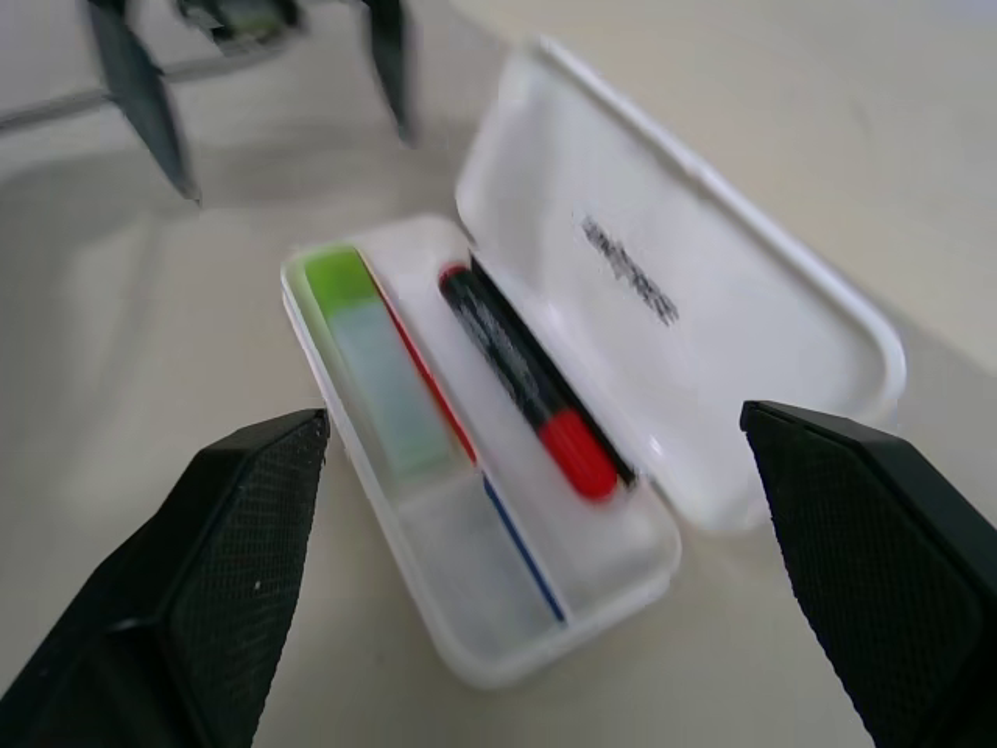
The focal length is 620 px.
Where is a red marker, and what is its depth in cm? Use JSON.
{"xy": [583, 460], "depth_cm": 21.8}
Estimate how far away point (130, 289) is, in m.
0.284
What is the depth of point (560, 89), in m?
0.247
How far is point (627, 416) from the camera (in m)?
0.233
